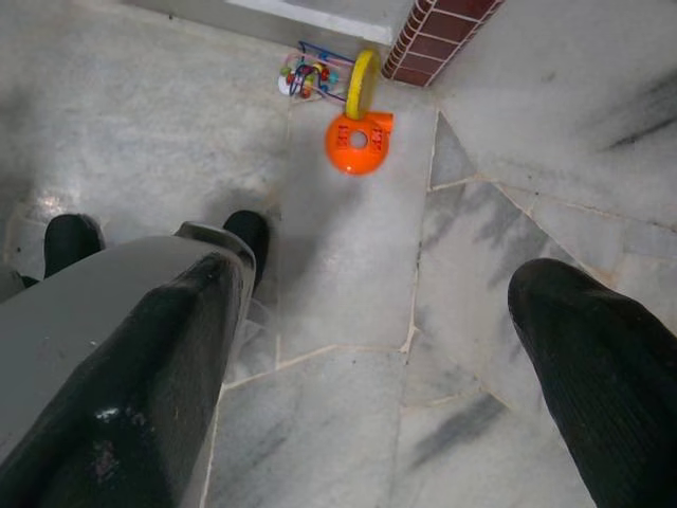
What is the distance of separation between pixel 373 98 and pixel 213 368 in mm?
577

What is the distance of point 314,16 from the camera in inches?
19.62

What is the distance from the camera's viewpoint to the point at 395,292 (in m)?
0.64

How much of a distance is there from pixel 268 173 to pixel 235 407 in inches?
13.74

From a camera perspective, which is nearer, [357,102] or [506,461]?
[357,102]

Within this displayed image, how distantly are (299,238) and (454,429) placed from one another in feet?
1.25

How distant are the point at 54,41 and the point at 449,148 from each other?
567 mm

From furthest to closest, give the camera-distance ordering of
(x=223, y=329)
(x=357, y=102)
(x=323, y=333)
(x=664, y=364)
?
(x=323, y=333), (x=357, y=102), (x=223, y=329), (x=664, y=364)

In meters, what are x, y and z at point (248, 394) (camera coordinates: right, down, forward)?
(-0.130, 0.213, 0.633)

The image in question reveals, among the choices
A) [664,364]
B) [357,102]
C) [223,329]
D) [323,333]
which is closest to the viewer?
[664,364]

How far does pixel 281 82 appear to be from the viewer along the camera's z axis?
0.59 m

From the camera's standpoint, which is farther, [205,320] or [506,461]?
[506,461]

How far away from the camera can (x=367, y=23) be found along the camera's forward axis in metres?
0.49

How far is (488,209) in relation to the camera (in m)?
0.64

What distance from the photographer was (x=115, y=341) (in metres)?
0.06

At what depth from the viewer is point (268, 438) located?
2.101 feet

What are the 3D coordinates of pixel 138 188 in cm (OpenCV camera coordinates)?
(-28.0, -8.7, 60.6)

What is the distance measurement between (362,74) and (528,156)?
0.29 metres

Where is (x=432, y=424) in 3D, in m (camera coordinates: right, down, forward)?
(0.150, 0.271, 0.660)

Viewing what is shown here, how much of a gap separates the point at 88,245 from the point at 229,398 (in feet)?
0.97

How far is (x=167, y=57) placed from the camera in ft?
1.94

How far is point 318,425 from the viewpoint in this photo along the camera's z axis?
2.116 ft

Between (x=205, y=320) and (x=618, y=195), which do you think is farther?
(x=618, y=195)
